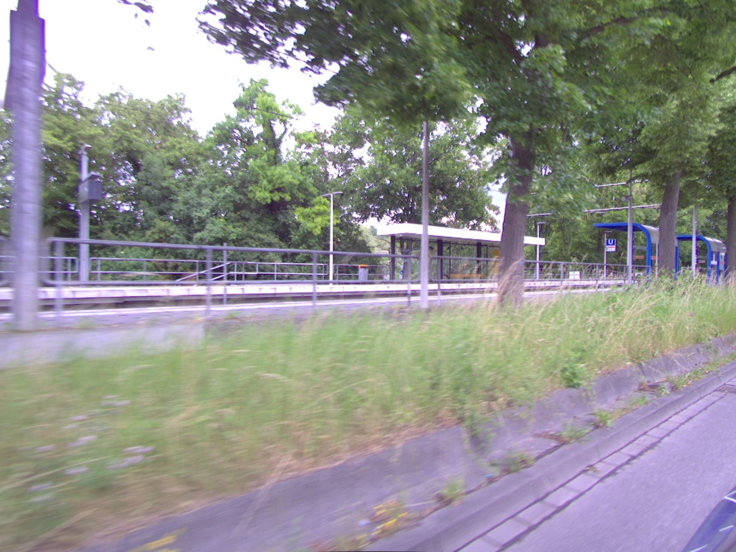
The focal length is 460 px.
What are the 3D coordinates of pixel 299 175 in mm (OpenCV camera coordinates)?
(-3727, -5258, 24664)

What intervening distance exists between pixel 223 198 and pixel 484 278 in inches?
700

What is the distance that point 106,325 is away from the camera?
4868mm

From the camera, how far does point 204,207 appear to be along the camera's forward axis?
74.5 ft

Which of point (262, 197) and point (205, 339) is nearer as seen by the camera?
point (205, 339)

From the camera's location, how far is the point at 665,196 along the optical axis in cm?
1321

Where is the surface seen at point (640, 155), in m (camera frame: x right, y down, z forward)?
(7.34, -3.14, 12.21)

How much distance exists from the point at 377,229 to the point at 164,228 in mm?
10688

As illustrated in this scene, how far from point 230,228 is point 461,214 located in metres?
14.8

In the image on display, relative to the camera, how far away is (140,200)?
76.2 ft

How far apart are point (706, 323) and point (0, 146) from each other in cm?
3100

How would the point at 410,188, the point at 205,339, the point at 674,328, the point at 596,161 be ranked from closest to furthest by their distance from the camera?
the point at 205,339, the point at 674,328, the point at 596,161, the point at 410,188

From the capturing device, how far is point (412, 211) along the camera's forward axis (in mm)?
28814

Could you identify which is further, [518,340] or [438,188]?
[438,188]

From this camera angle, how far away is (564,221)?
36.9 m

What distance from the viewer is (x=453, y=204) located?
2845 centimetres

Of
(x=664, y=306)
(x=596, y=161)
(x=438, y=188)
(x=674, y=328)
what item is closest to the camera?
(x=674, y=328)

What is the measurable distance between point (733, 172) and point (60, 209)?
91.7 feet

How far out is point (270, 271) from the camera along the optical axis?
23.5 meters

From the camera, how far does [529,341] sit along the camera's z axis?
627cm

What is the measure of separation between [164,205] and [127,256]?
3.45 metres

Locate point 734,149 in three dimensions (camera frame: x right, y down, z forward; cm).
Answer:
(986, -326, 1216)

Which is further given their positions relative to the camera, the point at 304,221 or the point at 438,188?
the point at 438,188
